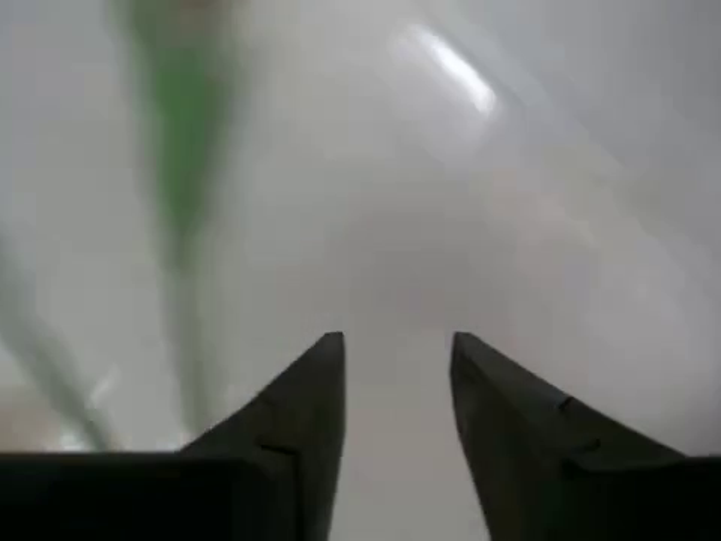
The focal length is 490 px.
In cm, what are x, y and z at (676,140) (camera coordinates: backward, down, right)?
(-16.3, -4.4, 10.7)

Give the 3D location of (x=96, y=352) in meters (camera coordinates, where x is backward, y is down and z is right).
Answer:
(-0.209, 0.036, -0.116)

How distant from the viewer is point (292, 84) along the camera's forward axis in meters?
0.181

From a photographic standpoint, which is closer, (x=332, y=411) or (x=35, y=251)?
(x=332, y=411)

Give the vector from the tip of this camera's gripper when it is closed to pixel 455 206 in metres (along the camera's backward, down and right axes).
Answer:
(-0.068, -0.042, 0.026)

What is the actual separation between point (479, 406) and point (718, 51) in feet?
0.502

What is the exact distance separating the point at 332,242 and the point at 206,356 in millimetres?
73

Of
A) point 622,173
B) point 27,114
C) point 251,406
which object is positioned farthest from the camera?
point 27,114

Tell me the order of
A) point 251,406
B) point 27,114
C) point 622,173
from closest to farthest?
point 251,406, point 622,173, point 27,114

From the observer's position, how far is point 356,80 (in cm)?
17.7

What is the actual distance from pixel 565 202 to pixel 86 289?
19.6 centimetres

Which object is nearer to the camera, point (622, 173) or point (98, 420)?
point (622, 173)

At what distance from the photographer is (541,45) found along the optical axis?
0.166 m

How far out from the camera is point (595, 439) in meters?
0.061

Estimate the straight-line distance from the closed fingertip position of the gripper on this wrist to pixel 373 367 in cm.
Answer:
8.4

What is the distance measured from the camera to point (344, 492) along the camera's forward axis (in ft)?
0.657

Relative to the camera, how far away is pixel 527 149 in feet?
0.561

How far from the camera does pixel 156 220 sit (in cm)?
19.6

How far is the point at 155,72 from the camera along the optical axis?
0.617 feet

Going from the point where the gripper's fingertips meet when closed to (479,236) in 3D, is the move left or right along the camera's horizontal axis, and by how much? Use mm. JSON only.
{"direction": "right", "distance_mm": 34}

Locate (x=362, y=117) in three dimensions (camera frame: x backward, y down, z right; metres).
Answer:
(-0.178, -0.056, 0.001)

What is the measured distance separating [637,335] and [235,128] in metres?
0.168

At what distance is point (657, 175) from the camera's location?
6.52 inches

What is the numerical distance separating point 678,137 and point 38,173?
0.810 feet

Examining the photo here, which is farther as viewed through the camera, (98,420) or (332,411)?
(98,420)

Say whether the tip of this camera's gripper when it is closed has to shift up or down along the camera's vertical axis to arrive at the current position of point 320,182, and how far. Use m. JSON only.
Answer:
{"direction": "up", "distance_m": 0.052}

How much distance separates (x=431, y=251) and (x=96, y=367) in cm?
15.4
